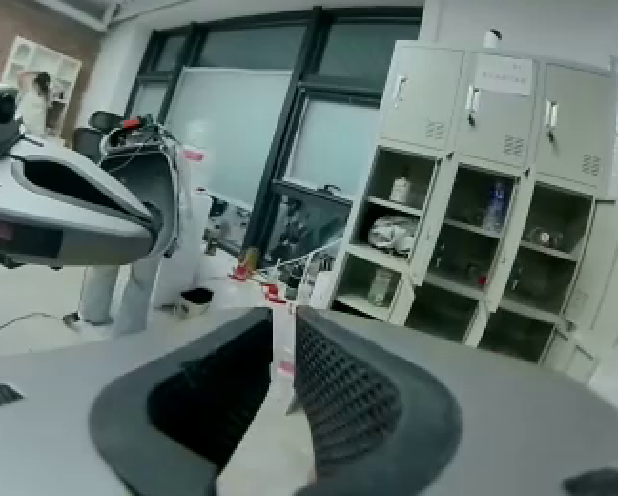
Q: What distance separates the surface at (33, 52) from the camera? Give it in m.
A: 2.35
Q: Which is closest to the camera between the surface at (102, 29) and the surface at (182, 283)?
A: surface at (182, 283)
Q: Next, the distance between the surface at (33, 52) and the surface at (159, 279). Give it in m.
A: 3.95
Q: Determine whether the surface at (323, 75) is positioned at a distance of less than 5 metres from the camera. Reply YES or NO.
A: YES
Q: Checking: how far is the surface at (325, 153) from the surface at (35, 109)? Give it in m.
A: 3.78
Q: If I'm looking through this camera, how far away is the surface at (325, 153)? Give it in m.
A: 2.08
